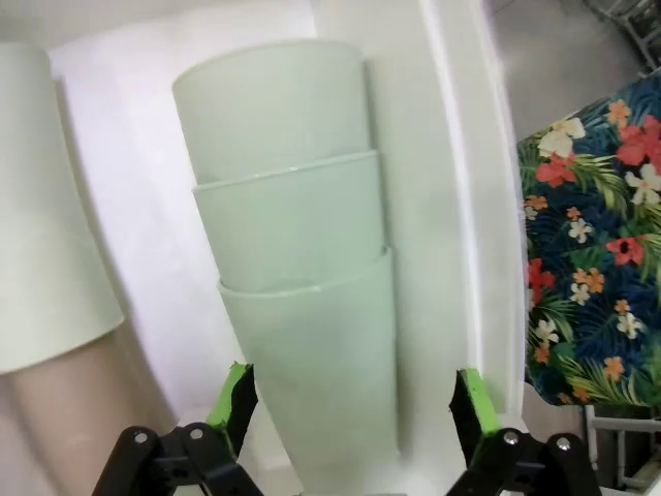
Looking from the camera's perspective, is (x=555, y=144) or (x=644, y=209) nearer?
(x=644, y=209)

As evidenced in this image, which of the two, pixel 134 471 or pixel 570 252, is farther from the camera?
pixel 570 252

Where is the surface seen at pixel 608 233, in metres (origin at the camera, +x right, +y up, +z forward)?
(0.311, 0.034, 0.335)

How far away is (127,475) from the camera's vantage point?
0.074 meters

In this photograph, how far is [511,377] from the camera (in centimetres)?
11.8

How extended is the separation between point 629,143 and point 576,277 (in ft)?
0.561

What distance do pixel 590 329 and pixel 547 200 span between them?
0.548 feet

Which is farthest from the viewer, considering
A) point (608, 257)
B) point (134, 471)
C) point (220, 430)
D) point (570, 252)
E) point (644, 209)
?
point (570, 252)

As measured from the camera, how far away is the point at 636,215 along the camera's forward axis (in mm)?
300

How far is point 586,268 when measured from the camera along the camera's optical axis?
366 mm

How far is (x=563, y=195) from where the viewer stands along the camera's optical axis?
38.9cm

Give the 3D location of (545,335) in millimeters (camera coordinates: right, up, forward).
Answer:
(278, -93, 420)

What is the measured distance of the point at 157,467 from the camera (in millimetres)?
86

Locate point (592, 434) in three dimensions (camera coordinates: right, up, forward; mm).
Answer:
(1322, -866, 1417)

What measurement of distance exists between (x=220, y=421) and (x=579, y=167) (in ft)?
1.476

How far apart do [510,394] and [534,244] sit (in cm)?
38.4

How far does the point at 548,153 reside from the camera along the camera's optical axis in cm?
40.1

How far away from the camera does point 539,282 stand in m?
0.432

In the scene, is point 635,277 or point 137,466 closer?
point 137,466

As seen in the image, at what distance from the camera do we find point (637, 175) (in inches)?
11.58

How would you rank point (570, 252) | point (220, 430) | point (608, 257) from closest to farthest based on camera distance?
point (220, 430) → point (608, 257) → point (570, 252)

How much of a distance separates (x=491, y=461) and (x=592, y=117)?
0.433m

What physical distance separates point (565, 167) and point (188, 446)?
18.46 inches
